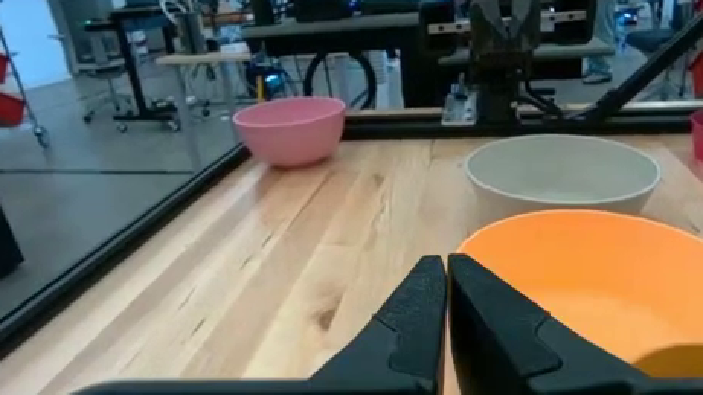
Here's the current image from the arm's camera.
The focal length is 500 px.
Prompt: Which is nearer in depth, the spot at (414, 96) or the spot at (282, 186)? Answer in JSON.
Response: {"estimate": "spot at (282, 186)"}

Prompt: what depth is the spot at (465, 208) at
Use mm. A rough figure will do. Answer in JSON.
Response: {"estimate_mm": 519}

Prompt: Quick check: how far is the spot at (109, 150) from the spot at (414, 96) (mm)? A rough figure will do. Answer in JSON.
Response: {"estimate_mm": 3525}

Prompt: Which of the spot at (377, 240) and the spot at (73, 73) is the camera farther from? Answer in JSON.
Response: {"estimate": "spot at (73, 73)"}

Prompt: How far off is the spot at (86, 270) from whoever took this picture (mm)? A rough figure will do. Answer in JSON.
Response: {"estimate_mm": 456}

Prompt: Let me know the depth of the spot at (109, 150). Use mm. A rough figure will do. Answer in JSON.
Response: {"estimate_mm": 3984}

